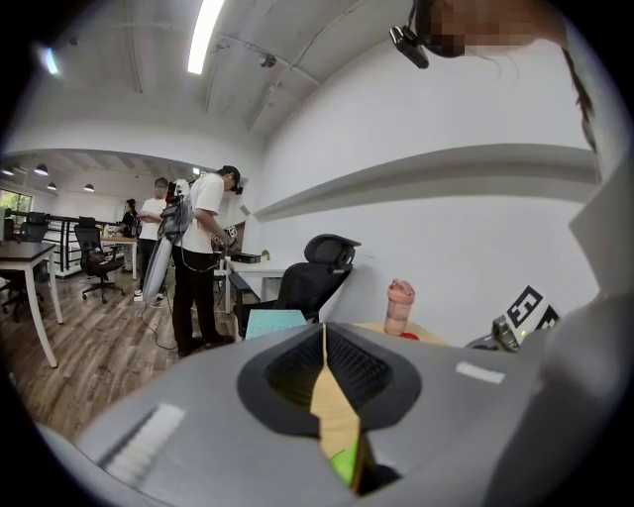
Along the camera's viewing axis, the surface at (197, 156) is one hundred eighty-three centimetres out.
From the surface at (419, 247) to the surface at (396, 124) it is sixty-nine centimetres.
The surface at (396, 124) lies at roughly sixty-two centimetres from the camera.
